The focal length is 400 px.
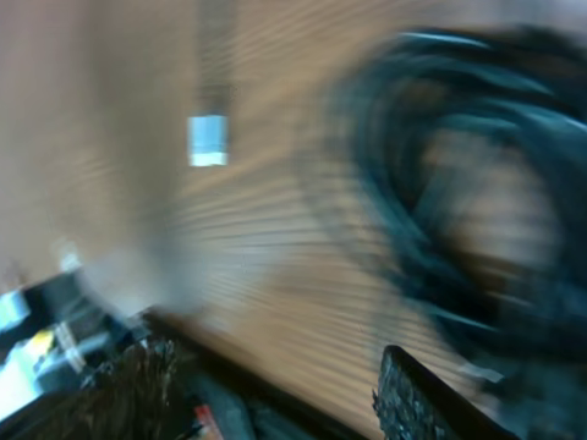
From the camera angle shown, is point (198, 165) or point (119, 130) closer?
point (198, 165)

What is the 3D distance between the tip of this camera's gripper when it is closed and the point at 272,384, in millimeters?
213

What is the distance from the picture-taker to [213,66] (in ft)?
0.652

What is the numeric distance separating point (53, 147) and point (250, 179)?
431 mm

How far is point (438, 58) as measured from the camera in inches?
4.71

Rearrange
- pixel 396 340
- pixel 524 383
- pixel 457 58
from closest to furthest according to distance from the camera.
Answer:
pixel 457 58, pixel 524 383, pixel 396 340

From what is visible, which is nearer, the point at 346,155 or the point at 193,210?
the point at 346,155

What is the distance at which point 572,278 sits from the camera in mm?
116

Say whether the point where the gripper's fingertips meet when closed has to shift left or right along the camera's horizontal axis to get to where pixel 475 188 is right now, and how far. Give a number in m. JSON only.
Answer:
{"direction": "right", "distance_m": 0.061}

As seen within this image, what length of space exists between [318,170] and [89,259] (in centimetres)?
55.4

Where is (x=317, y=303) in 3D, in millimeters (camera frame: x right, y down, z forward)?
(12, 44, 211)

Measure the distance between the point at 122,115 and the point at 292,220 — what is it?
0.188 meters

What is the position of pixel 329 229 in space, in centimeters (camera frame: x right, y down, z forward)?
(1.6, 0.4, 18.2)

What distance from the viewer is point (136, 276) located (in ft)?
1.469

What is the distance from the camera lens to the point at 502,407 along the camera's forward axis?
147 millimetres

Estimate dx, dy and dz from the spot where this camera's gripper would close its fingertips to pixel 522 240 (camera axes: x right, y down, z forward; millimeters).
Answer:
(73, -28, 28)

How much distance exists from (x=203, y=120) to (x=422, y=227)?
13.8 cm

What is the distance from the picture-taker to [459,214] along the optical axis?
0.134m

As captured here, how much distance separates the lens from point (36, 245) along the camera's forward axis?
75.0 centimetres

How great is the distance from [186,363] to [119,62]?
24.8 cm

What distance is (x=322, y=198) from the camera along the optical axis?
17.9cm

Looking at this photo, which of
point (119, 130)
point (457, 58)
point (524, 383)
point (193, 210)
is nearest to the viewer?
point (457, 58)

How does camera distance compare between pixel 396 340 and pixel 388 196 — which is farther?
pixel 396 340

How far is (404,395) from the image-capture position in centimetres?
7.9

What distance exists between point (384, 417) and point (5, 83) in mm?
728

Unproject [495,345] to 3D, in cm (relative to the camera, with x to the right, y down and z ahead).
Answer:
(7.1, 4.4, 14.2)

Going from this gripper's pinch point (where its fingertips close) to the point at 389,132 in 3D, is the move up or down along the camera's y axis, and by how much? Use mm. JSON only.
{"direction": "up", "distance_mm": 65}
